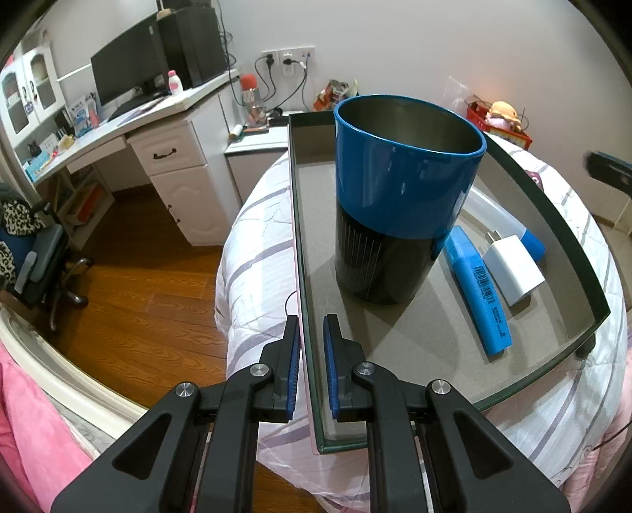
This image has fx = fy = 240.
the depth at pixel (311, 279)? It's 171 millimetres away.
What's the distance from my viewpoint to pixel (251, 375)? Pixel (251, 375) sits about 75 millimetres away.
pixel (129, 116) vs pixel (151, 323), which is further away Pixel (151, 323) is deeper.
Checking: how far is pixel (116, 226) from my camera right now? Close to 1329 millimetres.
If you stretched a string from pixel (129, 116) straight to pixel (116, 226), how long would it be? Best guess: 990 millimetres.
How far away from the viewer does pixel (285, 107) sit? Approximately 1027 millimetres.
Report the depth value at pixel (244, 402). Approximately 62 millimetres.
